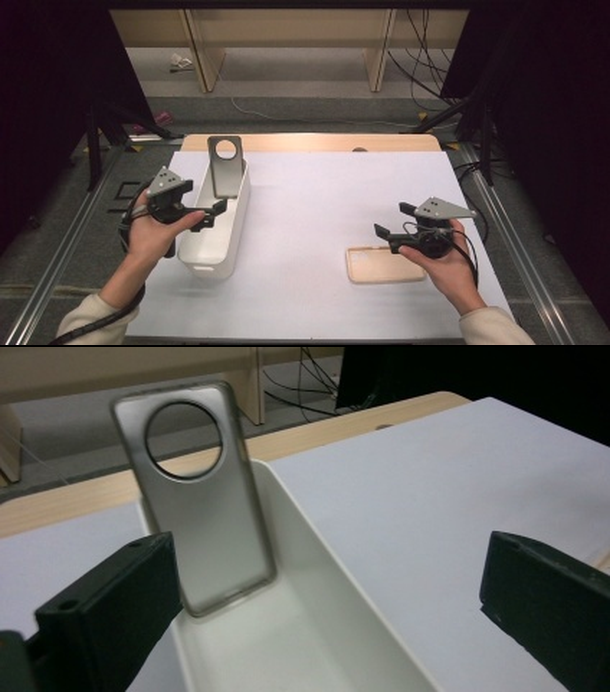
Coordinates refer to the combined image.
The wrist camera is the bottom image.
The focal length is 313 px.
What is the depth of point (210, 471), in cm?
22.6
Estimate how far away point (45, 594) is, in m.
0.257
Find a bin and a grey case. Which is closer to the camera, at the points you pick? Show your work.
Bin: at (324, 584), depth ≈ 20.3 cm
Grey case: at (204, 519), depth ≈ 22.7 cm
Compare the depths: 20.3 < 22.7
Closer to the camera: bin
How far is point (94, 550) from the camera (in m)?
0.292
